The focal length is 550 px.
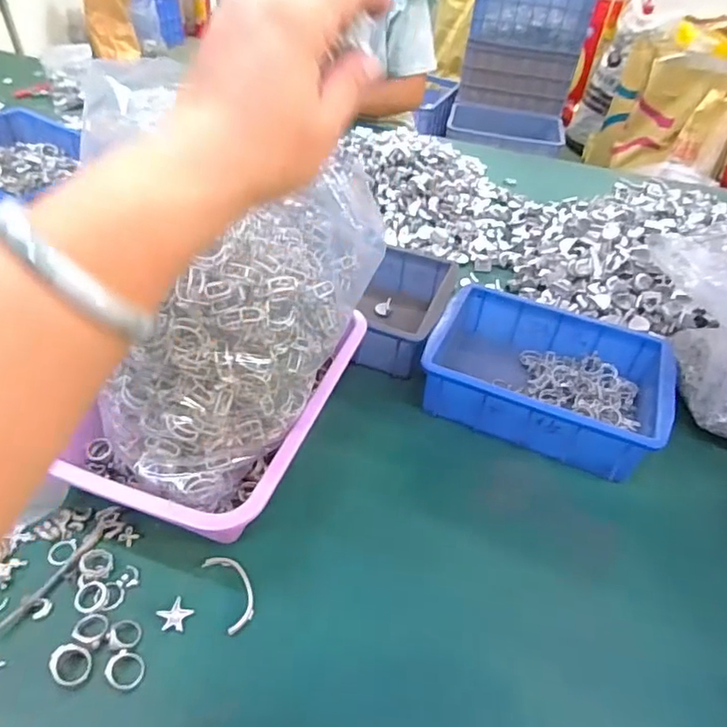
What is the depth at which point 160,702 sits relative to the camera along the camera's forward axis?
38.7 centimetres

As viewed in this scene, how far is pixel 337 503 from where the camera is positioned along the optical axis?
1.714 feet

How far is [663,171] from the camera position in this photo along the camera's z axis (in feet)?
4.451

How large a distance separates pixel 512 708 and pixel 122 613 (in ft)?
0.990

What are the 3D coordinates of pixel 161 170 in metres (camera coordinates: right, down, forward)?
(-0.071, -0.068, 0.196)

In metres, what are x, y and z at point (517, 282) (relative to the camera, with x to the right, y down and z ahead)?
(0.219, -0.115, 0.784)

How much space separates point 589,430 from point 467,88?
7.958 feet

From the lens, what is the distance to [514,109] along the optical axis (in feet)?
7.804

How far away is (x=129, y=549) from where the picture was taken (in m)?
0.462

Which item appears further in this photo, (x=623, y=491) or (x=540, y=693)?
(x=623, y=491)

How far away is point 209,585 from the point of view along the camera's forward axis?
44.6cm

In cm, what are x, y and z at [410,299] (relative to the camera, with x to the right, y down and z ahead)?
(6.2, -8.5, 73.5)

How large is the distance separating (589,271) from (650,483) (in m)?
0.315

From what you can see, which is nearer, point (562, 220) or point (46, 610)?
point (46, 610)

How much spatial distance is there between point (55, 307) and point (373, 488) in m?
0.398

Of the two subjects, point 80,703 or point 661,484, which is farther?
point 661,484

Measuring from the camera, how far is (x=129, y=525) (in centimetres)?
47.7

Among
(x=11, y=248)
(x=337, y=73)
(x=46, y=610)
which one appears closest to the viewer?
(x=11, y=248)

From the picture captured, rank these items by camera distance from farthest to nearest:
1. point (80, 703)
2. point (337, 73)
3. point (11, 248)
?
point (80, 703)
point (337, 73)
point (11, 248)

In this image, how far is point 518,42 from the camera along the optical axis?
2.314 m

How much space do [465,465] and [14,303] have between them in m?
0.466

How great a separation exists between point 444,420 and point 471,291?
0.564ft

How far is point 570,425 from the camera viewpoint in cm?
53.7
